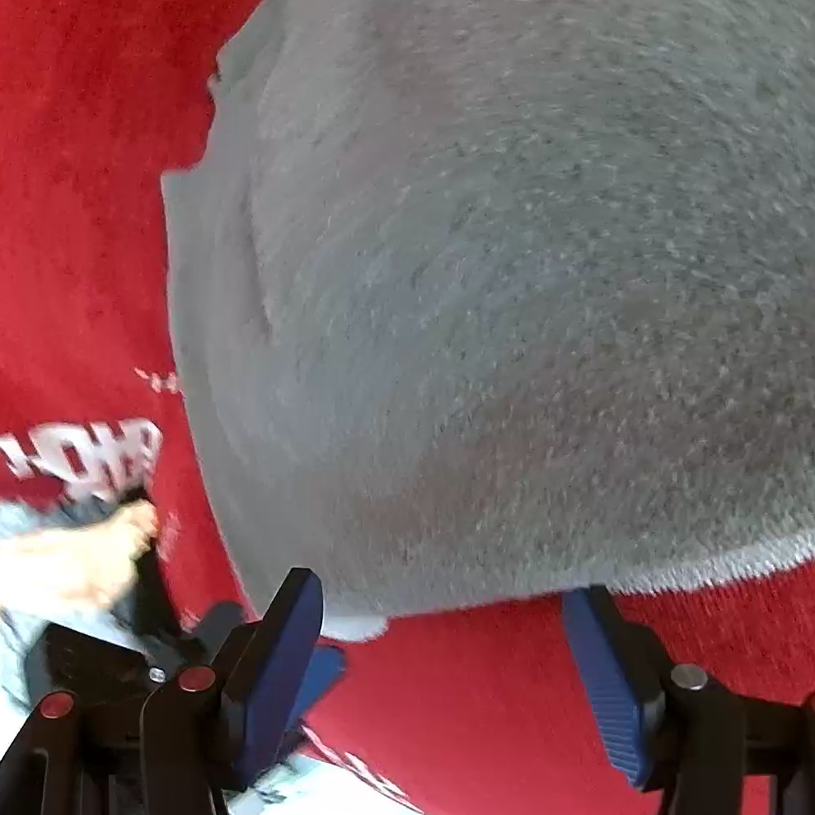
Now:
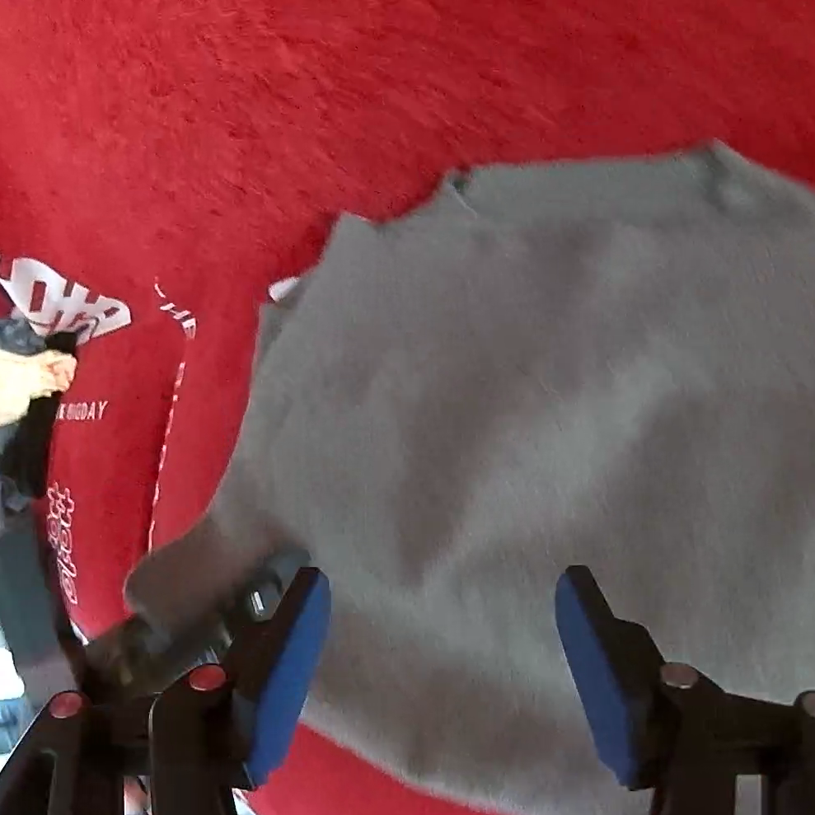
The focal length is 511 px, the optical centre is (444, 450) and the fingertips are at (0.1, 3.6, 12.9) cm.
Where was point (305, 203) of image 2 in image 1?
[149, 193]
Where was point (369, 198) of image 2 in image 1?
[181, 148]
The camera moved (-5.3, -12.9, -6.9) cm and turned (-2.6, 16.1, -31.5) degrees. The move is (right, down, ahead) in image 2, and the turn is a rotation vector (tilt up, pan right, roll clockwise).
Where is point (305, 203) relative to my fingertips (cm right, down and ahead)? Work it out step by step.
Match in image 1: (149, 193)
Lens distortion: too large to triangulate
Depth ~ 28.1 cm
Right of the camera ~ -8.6 cm
Down from the camera ~ -15.2 cm
Offset = (right, down, depth) - fingertips = (-8.6, -15.2, 28.1) - (0.1, 3.6, 12.9) = (-8.7, -18.8, 15.2) cm
Would the fingertips close on that exact spot? no
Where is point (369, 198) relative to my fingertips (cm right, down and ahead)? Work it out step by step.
Match in image 1: (181, 148)
Lens distortion: too large to triangulate
Depth ~ 27.0 cm
Right of the camera ~ -4.4 cm
Down from the camera ~ -14.7 cm
Offset = (right, down, depth) - fingertips = (-4.4, -14.7, 27.0) - (0.1, 3.6, 12.9) = (-4.5, -18.3, 14.1) cm
Would the fingertips close on that exact spot? no
